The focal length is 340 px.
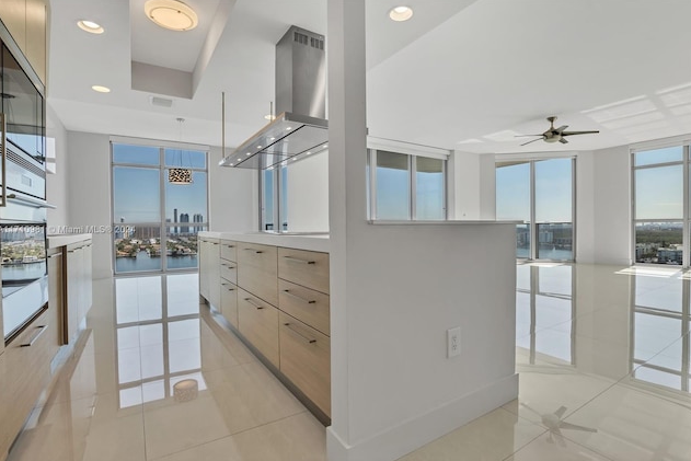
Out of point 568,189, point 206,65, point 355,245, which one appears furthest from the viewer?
point 568,189

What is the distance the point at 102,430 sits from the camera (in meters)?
1.57

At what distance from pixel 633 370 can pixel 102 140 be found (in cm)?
833

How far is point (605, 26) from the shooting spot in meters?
3.06

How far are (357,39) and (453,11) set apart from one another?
148 centimetres

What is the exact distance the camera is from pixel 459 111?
5395 millimetres

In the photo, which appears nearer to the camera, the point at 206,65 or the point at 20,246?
the point at 20,246

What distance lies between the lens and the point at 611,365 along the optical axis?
86.3 inches

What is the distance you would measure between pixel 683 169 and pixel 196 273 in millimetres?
10134

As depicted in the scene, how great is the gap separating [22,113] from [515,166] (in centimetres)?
940

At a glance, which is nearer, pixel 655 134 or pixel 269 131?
pixel 269 131

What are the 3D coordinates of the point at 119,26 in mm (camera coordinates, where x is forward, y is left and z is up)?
(2816, 1842, 1664)

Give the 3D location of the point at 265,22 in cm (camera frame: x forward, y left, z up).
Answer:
(256, 59, 154)

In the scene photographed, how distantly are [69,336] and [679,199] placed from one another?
996cm

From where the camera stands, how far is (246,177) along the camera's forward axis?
814 centimetres

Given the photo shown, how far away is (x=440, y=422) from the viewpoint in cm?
153

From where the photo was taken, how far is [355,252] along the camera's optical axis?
4.27 ft

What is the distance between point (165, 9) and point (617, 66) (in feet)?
14.9

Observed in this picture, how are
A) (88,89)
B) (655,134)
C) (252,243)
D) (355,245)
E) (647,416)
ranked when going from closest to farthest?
(355,245)
(647,416)
(252,243)
(88,89)
(655,134)

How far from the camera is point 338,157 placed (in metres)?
1.33

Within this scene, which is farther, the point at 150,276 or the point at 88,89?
the point at 150,276

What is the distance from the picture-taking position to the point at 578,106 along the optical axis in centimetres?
514

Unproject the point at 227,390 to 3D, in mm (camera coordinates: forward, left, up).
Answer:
(1966, 674, -912)
